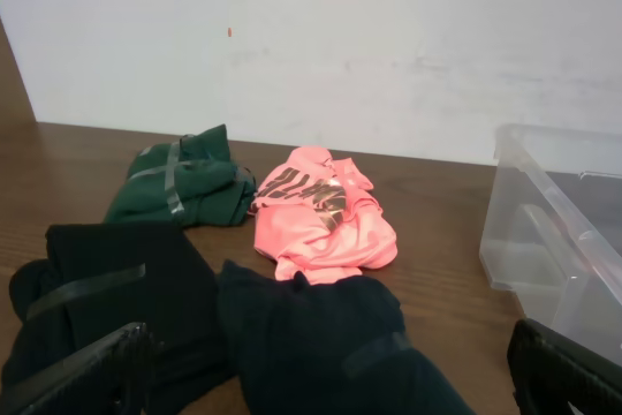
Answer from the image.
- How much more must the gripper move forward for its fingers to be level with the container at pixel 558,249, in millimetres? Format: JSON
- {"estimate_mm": 136}
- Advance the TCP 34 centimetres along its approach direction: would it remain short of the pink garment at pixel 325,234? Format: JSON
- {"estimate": false}
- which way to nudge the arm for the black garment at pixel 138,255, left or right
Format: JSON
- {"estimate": "left"}
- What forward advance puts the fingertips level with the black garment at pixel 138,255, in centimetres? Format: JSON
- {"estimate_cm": 18.3}
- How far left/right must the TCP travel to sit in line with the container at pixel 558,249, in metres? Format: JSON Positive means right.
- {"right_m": 0.153}
